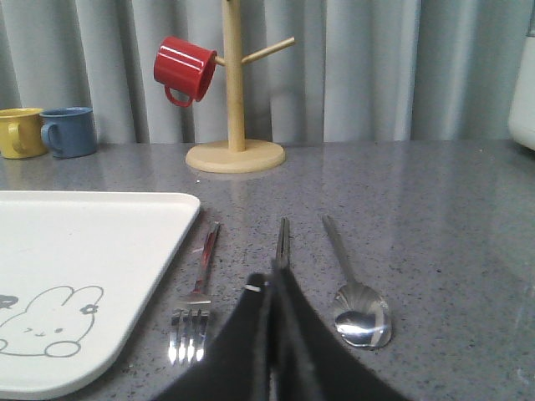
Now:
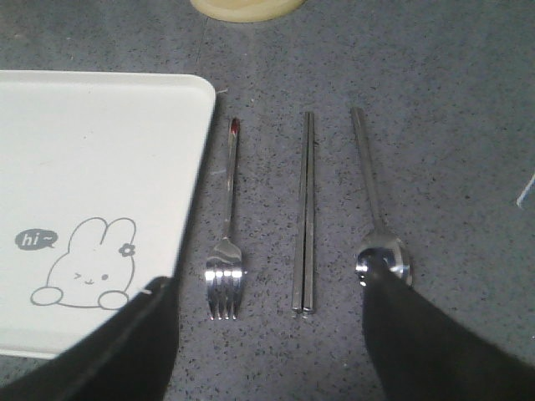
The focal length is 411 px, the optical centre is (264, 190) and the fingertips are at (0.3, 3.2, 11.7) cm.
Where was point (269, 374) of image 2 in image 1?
out of view
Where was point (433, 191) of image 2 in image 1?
[405, 267]
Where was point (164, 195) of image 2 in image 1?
[138, 270]
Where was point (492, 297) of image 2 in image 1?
[481, 344]
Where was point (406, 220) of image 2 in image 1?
[382, 287]
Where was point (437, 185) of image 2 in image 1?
[408, 263]
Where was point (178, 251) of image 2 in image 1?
[142, 309]
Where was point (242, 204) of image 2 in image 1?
[217, 276]
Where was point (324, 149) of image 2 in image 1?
[299, 241]
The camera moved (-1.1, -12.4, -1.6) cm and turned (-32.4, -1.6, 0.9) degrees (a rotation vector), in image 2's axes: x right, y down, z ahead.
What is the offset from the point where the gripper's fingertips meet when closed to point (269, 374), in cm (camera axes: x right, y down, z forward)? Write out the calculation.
In image 1: out of view, so can't triangulate
Estimated depth ≈ 24.5 cm
Right of the camera = (x - centre x) × depth / focal length = (269 - 264) × 24.5 / 411 = 0.3 cm
Down from the camera = (y - centre y) × depth / focal length = (374 - 190) × 24.5 / 411 = 11.0 cm
Offset = (right, down, depth) - fingertips = (0.3, 11.0, 24.5) - (0.3, 3.2, 11.7) = (0.0, 7.8, 12.8) cm
If I closed now, would that point be between the fingertips? no
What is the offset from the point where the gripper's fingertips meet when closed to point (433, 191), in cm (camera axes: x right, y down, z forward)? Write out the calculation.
In image 1: (405, 267)
Lens distortion: small
With the camera's turn undone = (405, 267) rotated by (32.4, 1.6, -0.9) degrees = (427, 23)
Disparity in y = 23 - 191 = -168 px
Pixels from centre = 23 - 190 = -167 px
Depth = (focal length × move down - pixels from centre × move ahead) / disparity = (411 × (-12.4) - (-167) × (-1.6)) / (-168) = (-5096.4 - 267.2) / (-168) = -5363.6 / (-168) = 31.9 cm
Right of the camera ≈ 13.0 cm
Down from the camera ≈ 0.1 cm
Offset = (right, down, depth) - fingertips = (13.0, 0.1, 31.9) - (0.3, 3.2, 11.7) = (12.7, -3.1, 20.2) cm
If I closed now, would that point be between the fingertips? no
